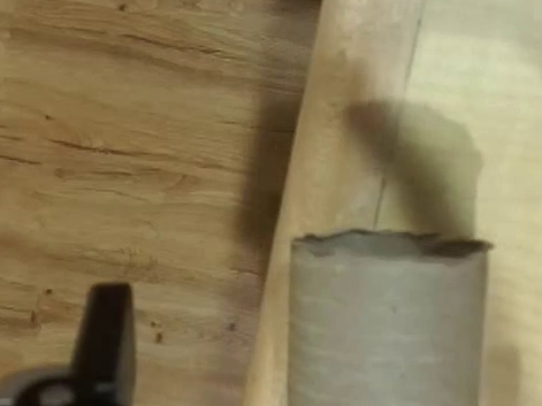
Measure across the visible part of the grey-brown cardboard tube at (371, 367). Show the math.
Actual span: about 4.0 cm
Edges: (289, 363), (480, 373)
Span in the image = sqrt((480 - 289)^2 + (373 - 363)^2) = 191 px
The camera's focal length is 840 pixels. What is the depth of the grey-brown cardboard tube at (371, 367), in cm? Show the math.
Distance = focal length * actual span / span in the image = 840 * 4.0 / 191 = 17.6 cm
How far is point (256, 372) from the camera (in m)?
0.23
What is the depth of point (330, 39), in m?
0.21
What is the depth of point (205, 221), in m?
1.01
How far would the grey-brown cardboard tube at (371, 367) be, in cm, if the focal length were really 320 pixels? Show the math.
Distance = focal length * actual span / span in the image = 320 * 4.0 / 191 = 6.7 cm
